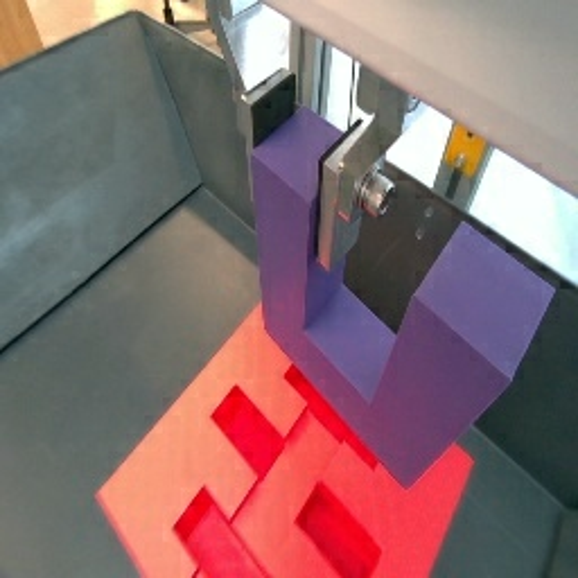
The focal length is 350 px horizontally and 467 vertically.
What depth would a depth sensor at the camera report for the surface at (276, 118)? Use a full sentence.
The estimated depth of the surface at (276, 118) from the camera is 0.140m.
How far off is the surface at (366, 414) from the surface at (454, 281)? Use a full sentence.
The estimated distance from the surface at (366, 414) to the surface at (454, 281) is 0.081m.
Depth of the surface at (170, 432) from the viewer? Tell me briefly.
The scene depth at the surface at (170, 432) is 0.315m.
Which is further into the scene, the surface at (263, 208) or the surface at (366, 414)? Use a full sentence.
Of the surface at (263, 208) and the surface at (366, 414), the more distant from the viewpoint is the surface at (366, 414).
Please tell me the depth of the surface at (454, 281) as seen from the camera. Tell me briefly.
The surface at (454, 281) is at a depth of 0.110m.
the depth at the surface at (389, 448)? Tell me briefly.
The surface at (389, 448) sits 0.173m from the camera.
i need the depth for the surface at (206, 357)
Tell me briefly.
The surface at (206, 357) lies at roughly 0.412m from the camera.
